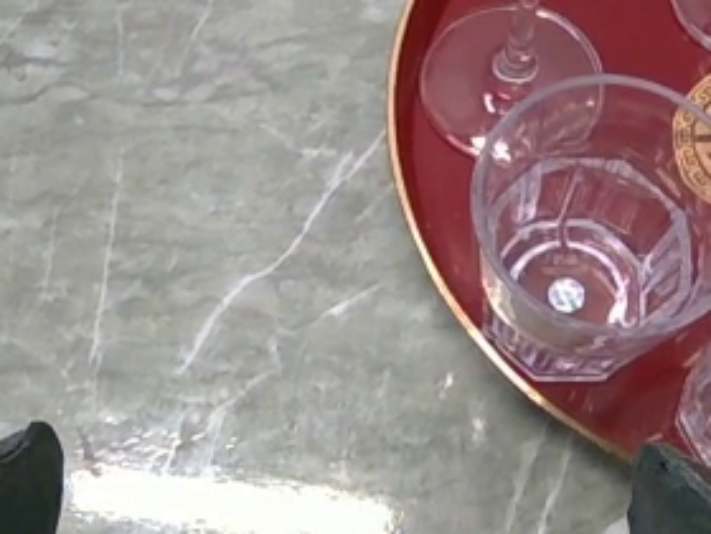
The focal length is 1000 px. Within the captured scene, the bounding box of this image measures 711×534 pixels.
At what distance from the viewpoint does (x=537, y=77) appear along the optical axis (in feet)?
1.323

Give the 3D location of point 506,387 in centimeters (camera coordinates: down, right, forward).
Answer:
(4.5, 5.6, 36.5)

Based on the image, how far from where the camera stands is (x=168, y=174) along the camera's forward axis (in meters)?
0.401

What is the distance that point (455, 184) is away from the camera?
392 mm

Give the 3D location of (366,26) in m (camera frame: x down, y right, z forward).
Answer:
(-0.100, 0.005, 0.425)

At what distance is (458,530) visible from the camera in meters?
0.347

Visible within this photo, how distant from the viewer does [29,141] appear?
408 millimetres

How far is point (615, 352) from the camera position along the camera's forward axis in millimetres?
328

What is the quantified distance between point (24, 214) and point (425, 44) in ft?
0.571

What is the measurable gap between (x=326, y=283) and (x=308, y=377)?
0.123 feet

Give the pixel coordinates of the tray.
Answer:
[641, 6]

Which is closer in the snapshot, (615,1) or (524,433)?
(524,433)

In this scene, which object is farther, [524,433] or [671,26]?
[671,26]

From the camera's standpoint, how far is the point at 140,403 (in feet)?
1.203

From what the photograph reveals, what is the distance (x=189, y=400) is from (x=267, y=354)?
0.110 ft

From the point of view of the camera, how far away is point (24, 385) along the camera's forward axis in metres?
0.370

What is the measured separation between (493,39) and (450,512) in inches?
7.58
